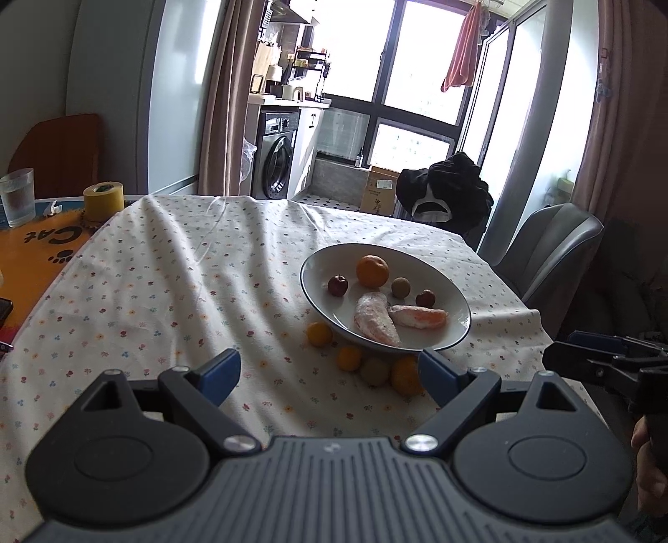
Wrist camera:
Q: Can you see whether the yellow tape roll near (103, 201) or the flower-print tablecloth near (188, 283) is farther from the camera?
A: The yellow tape roll
Q: Please tell me whether the cardboard box near (382, 187) or the spot at (549, 278) is farther from the camera.
A: The cardboard box near (382, 187)
Q: How far back from the lens is the spot at (438, 313) in inches?
A: 13.7 in
Q: For this photo, is the spot at (535, 475) or the spot at (511, 205) closer to the camera?
A: The spot at (535, 475)
Q: The yellow tape roll near (103, 201) to the flower-print tablecloth near (188, 283), how far in inches?
A: 11.2 in
Q: Tell me how far into the scene the spot at (369, 305) sits, measured from the camera. In inches, please.
A: 13.4 in
Q: Which is nearer to us in this shot, the spot at (532, 132) or the spot at (456, 414)?
A: The spot at (456, 414)
Q: The spot at (535, 475) to the cardboard box near (382, 187), how far in inches?
A: 103.9 in
